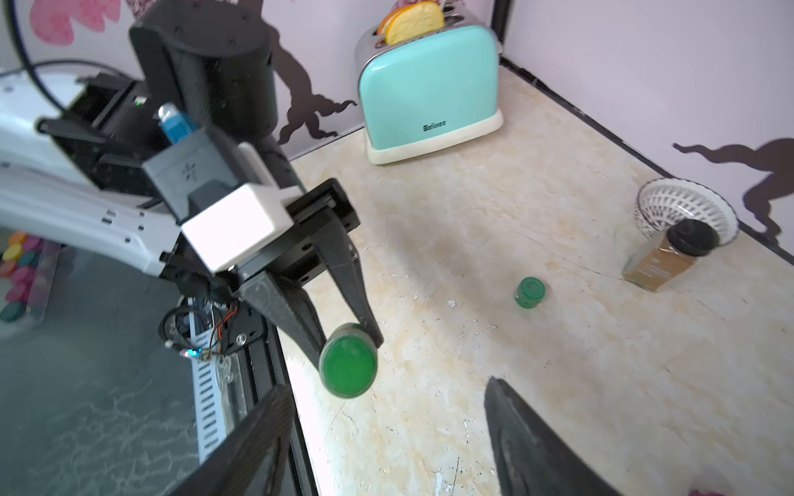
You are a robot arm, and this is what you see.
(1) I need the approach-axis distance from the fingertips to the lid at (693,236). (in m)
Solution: About 0.231 m.
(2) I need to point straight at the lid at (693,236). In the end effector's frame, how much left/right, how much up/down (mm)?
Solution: 354 mm to the right; 55 mm down.
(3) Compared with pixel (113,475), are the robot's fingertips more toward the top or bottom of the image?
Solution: Top.
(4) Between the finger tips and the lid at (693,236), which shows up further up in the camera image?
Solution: The lid at (693,236).
